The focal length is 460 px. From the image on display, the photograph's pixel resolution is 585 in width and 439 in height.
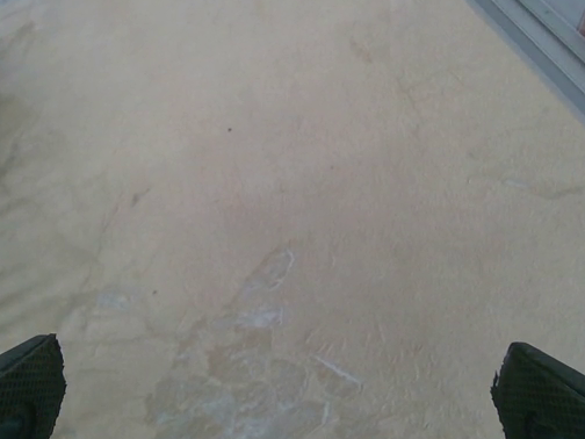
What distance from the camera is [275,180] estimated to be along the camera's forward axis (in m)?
0.232

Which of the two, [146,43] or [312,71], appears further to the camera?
[146,43]

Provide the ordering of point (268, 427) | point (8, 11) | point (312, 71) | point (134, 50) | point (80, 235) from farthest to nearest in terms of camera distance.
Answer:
point (8, 11) → point (134, 50) → point (312, 71) → point (80, 235) → point (268, 427)

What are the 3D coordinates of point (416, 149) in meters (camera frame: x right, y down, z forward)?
(0.060, -0.034, 0.226)

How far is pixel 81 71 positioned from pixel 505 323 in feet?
0.970

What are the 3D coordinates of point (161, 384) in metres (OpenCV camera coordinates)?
(-0.055, 0.070, 0.191)

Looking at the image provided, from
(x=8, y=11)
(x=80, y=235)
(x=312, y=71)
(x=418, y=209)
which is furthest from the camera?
(x=8, y=11)

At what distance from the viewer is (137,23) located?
32.0 cm

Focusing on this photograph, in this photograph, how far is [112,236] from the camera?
0.233m

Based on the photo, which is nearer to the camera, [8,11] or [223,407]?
[223,407]

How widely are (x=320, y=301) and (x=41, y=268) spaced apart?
146 mm

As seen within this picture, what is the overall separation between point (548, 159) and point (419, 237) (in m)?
0.071

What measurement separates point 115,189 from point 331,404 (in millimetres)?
159

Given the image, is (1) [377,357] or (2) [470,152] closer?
(1) [377,357]

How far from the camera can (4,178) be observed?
0.268 metres

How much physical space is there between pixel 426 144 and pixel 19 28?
0.325 meters

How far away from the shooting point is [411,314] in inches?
7.40

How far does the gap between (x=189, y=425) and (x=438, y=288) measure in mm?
115

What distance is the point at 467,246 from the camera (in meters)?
0.197

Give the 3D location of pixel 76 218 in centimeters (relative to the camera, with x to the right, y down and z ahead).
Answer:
(-11.7, 0.0, 24.3)

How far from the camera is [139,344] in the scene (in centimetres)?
20.2

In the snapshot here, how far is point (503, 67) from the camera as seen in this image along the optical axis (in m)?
0.241

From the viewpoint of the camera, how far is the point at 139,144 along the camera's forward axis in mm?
261
